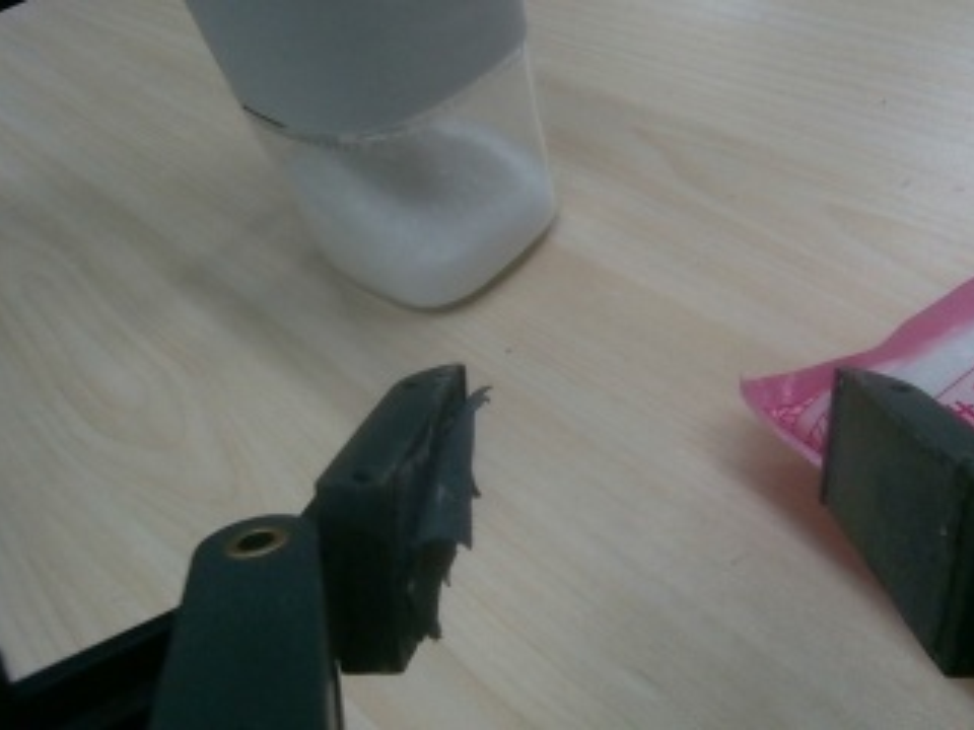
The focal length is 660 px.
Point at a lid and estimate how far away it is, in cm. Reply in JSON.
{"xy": [339, 68], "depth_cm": 14.9}
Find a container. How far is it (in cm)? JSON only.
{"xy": [385, 86], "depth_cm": 15.6}
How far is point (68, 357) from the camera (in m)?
0.225
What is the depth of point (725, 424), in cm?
18.0
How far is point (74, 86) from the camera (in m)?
0.351
